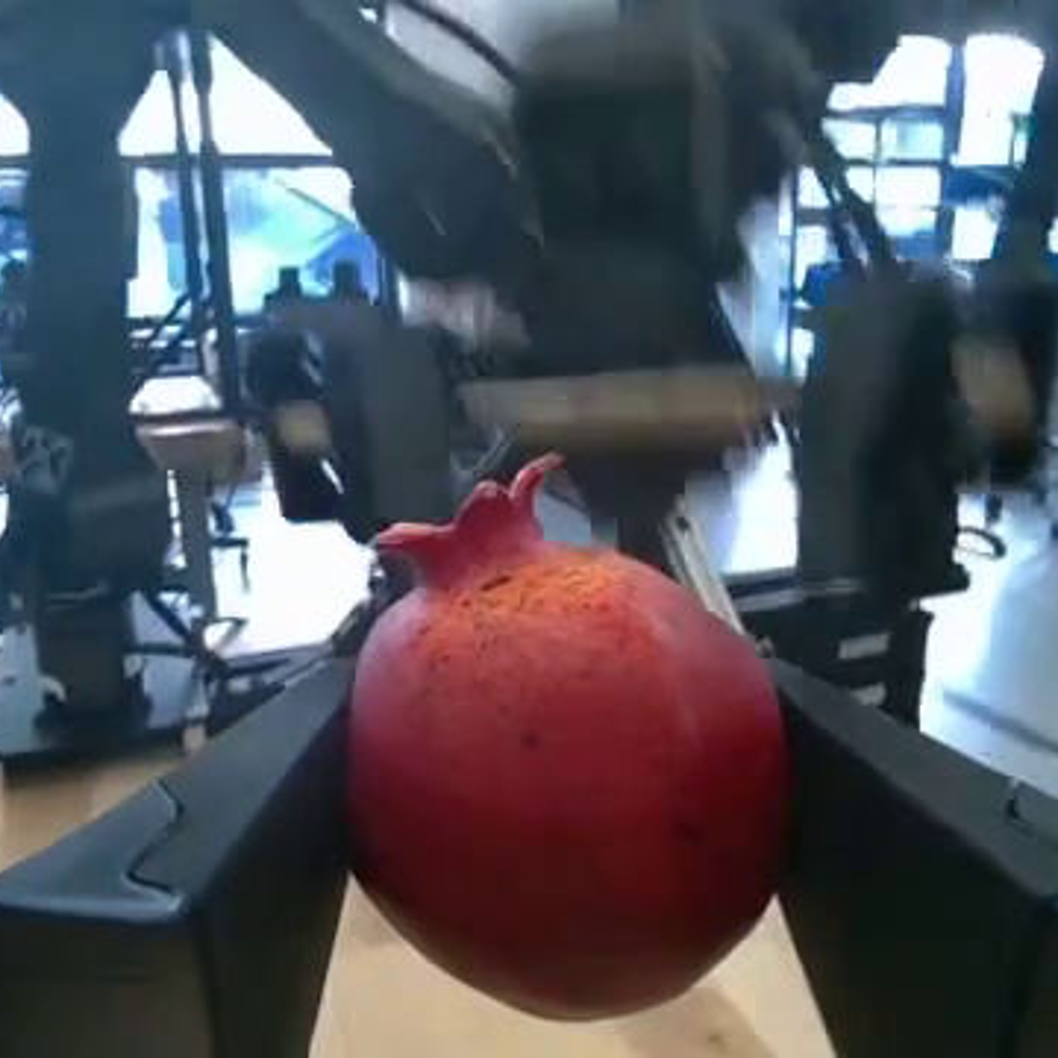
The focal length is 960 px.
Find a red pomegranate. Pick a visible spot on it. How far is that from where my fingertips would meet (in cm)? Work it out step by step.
Where the fingertips would meet: pixel (567, 705), depth ≈ 11.0 cm
Red pomegranate: pixel (562, 777), depth ≈ 8.2 cm
Ahead = object depth - fingertip depth = 8.2 - 11.0 = -2.8 cm
Right of the fingertips ≈ -0.3 cm
Down from the fingertips ≈ 0.1 cm
Total distance = √(ahead² + right² + down²) = √((-2.8)² + (-0.3)² + 0.1²) = 2.8 cm
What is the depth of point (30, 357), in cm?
47.0
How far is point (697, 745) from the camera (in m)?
0.084
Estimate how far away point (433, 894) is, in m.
0.085
